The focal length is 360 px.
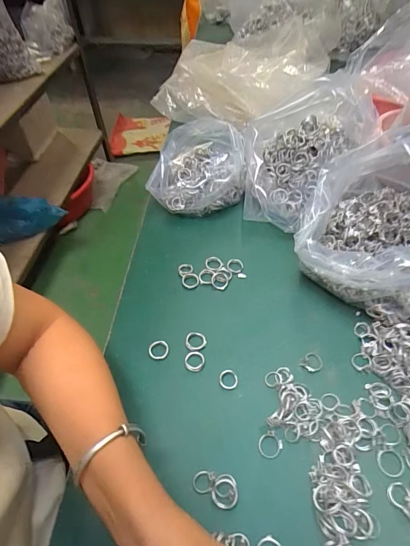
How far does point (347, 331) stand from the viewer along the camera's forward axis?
426 millimetres

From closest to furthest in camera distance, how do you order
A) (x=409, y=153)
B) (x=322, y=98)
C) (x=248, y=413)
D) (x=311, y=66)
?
(x=248, y=413) → (x=409, y=153) → (x=322, y=98) → (x=311, y=66)

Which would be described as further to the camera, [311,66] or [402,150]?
[311,66]

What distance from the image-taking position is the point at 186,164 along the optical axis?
22.15 inches

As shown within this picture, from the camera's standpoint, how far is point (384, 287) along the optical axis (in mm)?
410

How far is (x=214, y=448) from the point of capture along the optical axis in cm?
34.0

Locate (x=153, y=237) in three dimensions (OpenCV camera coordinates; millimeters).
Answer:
(-78, -54, 540)

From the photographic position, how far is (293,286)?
1.542 ft

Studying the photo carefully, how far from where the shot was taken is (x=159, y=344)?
0.412 metres

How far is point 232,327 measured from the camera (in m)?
0.432

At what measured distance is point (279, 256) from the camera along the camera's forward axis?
0.495m

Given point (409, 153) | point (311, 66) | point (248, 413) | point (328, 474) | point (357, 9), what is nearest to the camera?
point (328, 474)

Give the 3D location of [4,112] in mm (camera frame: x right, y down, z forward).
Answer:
(-646, -518, 1153)

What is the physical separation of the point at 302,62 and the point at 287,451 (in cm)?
80.6

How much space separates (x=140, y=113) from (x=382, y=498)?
2217 millimetres

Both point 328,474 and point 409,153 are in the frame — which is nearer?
point 328,474

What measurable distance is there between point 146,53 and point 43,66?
116.4cm

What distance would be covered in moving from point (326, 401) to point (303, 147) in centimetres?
36.0

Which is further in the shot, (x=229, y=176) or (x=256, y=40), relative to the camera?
(x=256, y=40)

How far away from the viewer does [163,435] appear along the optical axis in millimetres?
349

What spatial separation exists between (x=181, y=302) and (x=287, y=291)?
0.450 feet

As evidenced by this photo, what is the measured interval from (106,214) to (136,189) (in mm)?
221

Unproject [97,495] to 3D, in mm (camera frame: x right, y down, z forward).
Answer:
(-74, 154, 248)
